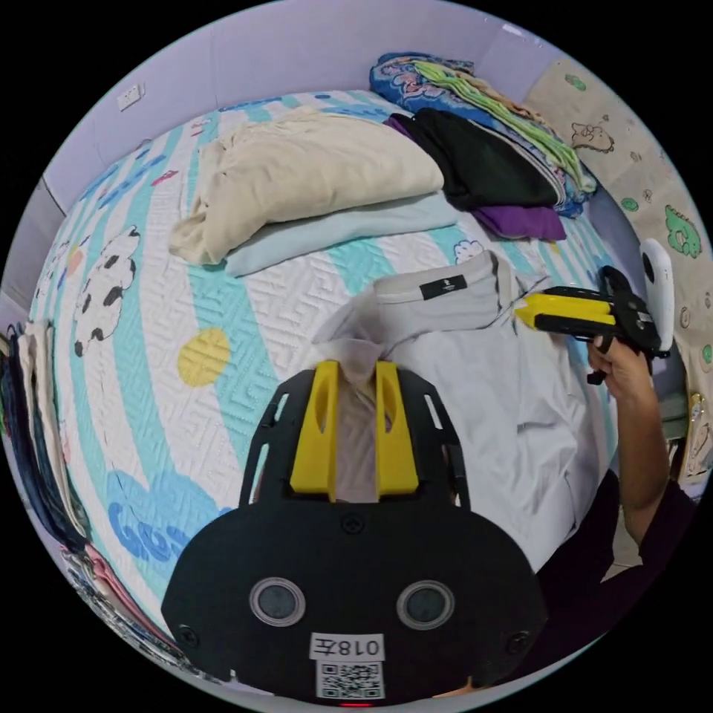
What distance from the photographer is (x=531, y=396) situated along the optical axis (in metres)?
0.23

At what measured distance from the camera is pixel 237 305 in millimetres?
205

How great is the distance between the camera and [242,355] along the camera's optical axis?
0.644ft

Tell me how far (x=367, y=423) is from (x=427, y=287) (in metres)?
0.18

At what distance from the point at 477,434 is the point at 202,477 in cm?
30.3

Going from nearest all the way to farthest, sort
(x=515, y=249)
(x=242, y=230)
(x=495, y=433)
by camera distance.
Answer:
(x=242, y=230) → (x=495, y=433) → (x=515, y=249)

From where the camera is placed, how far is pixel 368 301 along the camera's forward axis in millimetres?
204

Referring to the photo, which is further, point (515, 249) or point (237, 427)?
point (515, 249)

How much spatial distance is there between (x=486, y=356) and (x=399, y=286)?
136mm

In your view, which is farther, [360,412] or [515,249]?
[515,249]

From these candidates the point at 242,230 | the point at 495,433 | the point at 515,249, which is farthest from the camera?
the point at 515,249

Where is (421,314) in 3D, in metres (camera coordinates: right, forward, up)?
(0.073, 0.234, 0.057)

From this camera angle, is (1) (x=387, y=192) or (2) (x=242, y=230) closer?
(2) (x=242, y=230)

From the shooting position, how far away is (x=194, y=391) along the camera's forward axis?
0.18m

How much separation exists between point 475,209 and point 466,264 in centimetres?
13.5

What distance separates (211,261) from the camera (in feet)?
0.59

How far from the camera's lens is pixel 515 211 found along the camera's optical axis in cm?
26.2

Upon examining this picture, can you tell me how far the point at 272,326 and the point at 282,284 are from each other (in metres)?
0.05

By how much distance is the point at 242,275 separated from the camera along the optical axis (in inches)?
8.32

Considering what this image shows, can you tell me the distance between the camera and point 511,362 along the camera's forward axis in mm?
233

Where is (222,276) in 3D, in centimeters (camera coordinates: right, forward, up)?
(-16.4, 20.6, 10.4)

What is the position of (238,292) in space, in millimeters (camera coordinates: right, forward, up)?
(-138, 208, 81)

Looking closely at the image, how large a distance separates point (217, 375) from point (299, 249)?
167 mm
